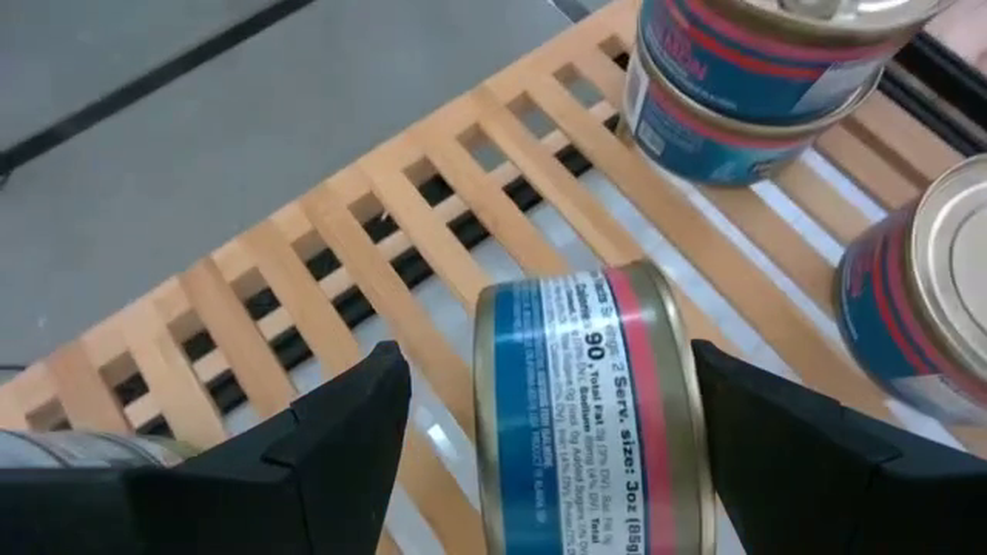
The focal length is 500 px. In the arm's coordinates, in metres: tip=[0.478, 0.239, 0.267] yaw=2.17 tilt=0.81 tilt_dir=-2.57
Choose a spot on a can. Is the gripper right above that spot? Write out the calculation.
Can: at (591, 429)
Going straight down, the gripper lands at: (544, 369)
Gap right in the picture ~ 0.006 m
Gap up in the picture ~ -0.015 m
Picture right, in the arm's axes = (cos(yaw), sin(yaw)) = (cos(2.17), sin(2.17)) = (-0.564, 0.826)
Picture up, in the arm's axes = (-sin(yaw), cos(yaw)) = (-0.826, -0.564)
Move = gap right * picture right + gap up * picture up = 0.006 * (-0.564, 0.826) + (-0.015) * (-0.826, -0.564) = (0.009, 0.013) m
Target = tip + move = (0.478, 0.239) + (0.009, 0.013) = (0.487, 0.252) m
Distance to move = sqrt(0.009**2 + 0.013**2) = 0.016 m
Lined up (within 0.02 m)? 0.016 < 0.02, so yes
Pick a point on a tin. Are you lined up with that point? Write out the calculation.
Tin: at (720, 151)
Going straight down, the gripper lands at: (544, 369)
Gap right in the picture ~ 0.070 m
Gap up in the picture ~ 0.088 m
Picture right, in the arm's axes = (cos(yaw), sin(yaw)) = (cos(2.17), sin(2.17)) = (-0.564, 0.826)
Picture up, in the arm's axes = (-sin(yaw), cos(yaw)) = (-0.826, -0.564)
Move = gap right * picture right + gap up * picture up = 0.070 * (-0.564, 0.826) + 0.088 * (-0.826, -0.564) = (-0.112, 0.008) m
Target = tip + move = (0.478, 0.239) + (-0.112, 0.008) = (0.366, 0.247) m
Distance to move = sqrt((-0.112)**2 + 0.008**2) = 0.112 m
Lined up (within 0.02 m)? 0.112 >= 0.02, so no
